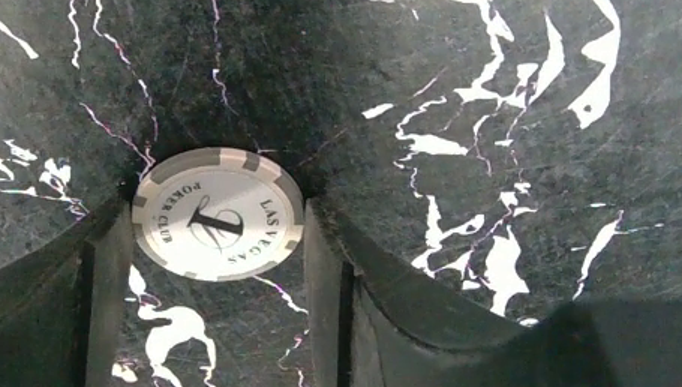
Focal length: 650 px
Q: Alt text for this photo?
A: A gripper's dark jaws are on either side of a Las Vegas Poker Club chip on a black surface with white veins.
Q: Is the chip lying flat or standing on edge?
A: It appears to be lying flat, with its printed face showing.
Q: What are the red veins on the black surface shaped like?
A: The large veins are white, not red; they're jagged and branching.
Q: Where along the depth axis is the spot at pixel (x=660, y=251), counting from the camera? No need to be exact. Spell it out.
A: eighteen centimetres
